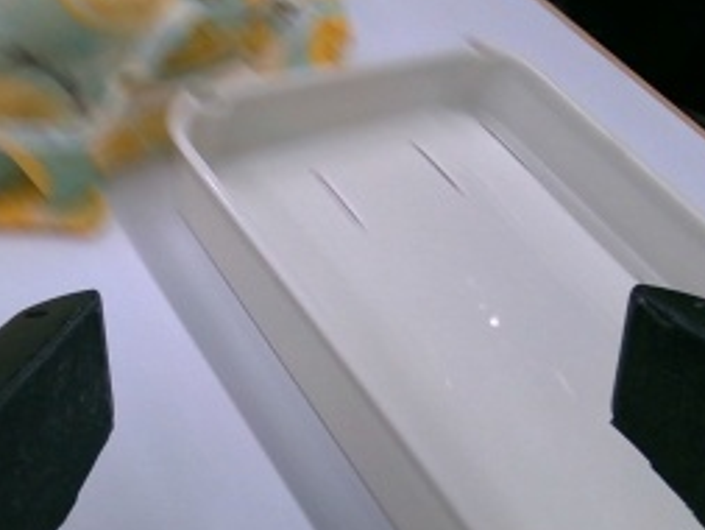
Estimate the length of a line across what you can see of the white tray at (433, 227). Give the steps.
Real size ≈ 23.5 cm
Edges: (218, 92), (680, 503)
Size in the image = √((680 - 218)² + (503 - 92)²) = 618 px
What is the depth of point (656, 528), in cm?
21.0
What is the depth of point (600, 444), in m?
0.226
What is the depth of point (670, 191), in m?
0.282
